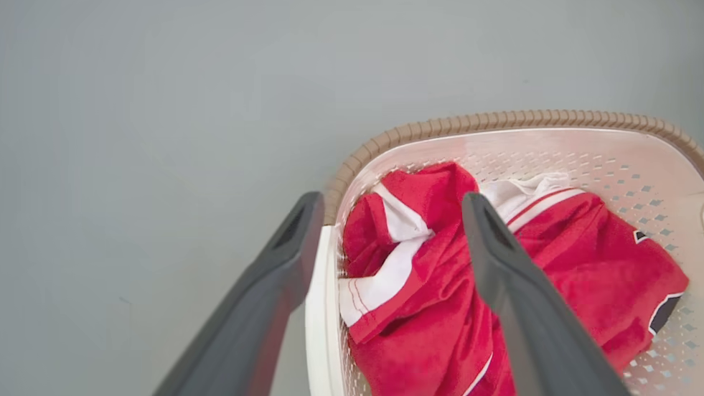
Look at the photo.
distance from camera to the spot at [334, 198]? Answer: 184 mm
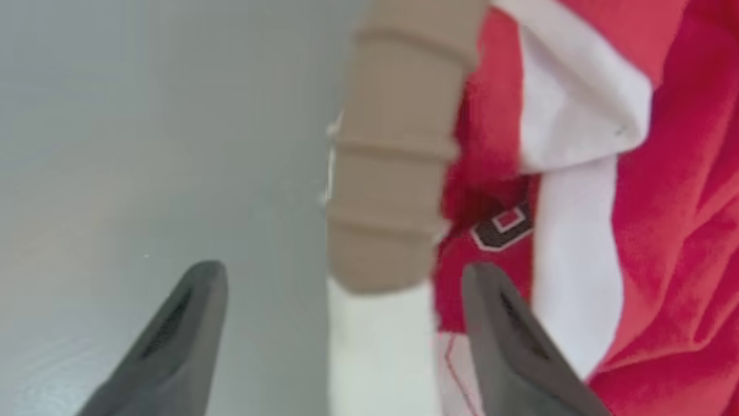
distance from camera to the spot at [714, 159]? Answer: 126 mm
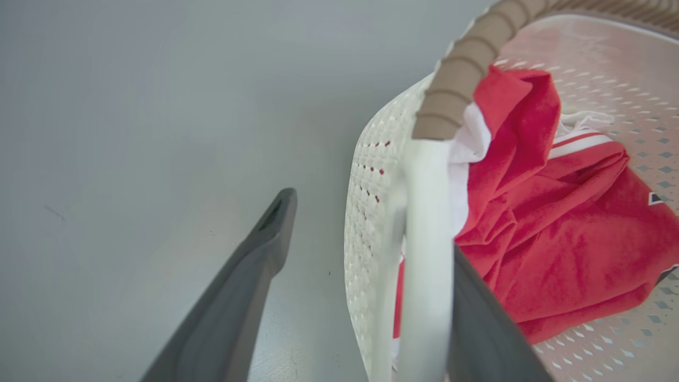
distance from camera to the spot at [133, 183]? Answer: 189 mm
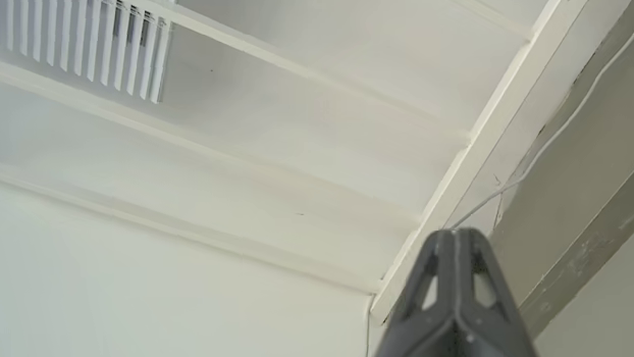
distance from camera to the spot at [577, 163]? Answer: 796 mm
